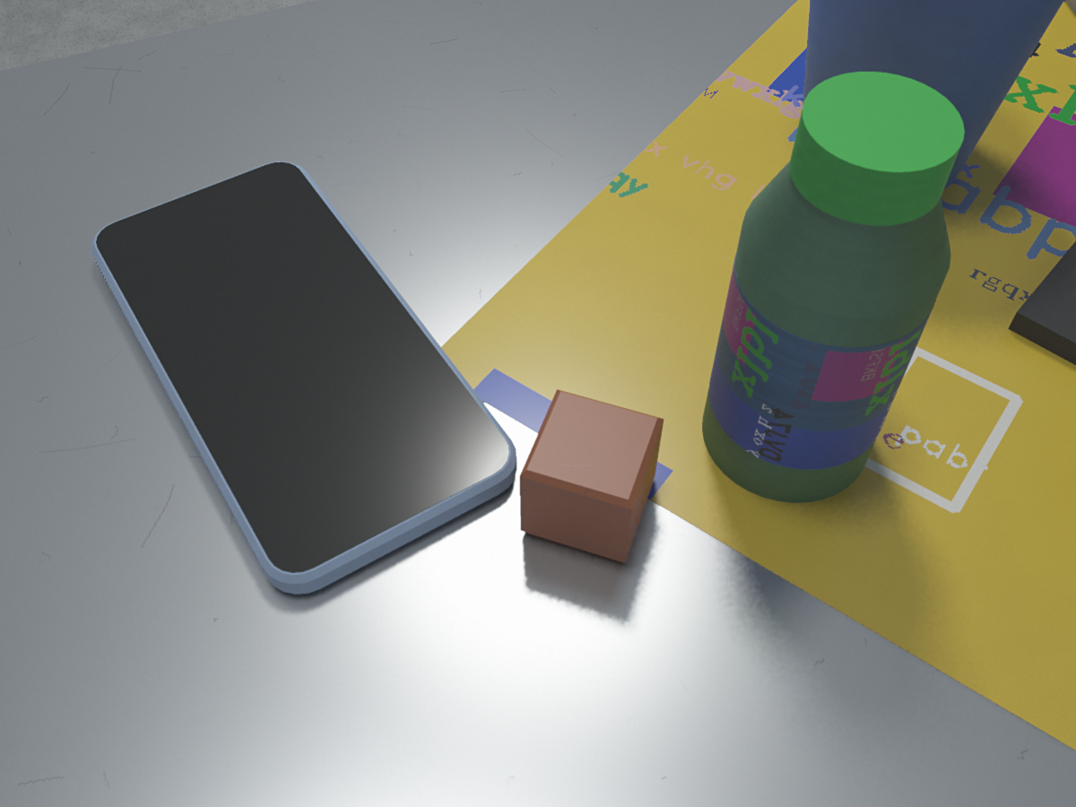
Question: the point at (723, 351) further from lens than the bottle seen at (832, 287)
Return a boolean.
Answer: True

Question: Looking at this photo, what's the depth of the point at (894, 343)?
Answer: 22.4 cm.

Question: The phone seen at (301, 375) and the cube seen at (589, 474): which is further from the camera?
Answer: The phone.

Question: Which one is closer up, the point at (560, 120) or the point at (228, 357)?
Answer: The point at (228, 357).

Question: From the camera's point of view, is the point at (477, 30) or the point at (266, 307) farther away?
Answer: The point at (477, 30).

